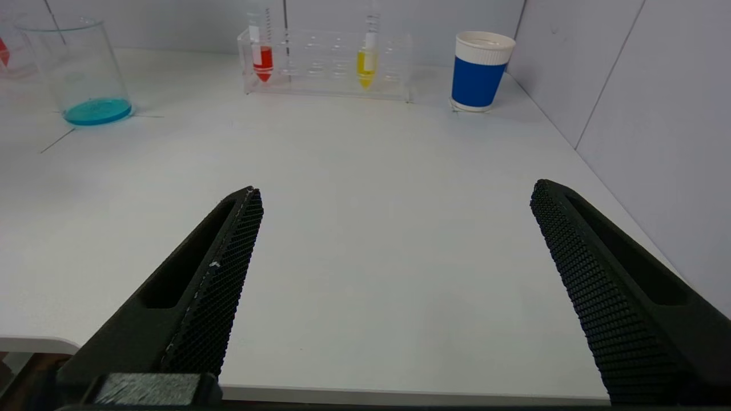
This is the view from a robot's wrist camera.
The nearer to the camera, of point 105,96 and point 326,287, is point 326,287.
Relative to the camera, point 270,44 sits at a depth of 50.6 cm.
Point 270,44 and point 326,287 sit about 38.4 cm from each other.
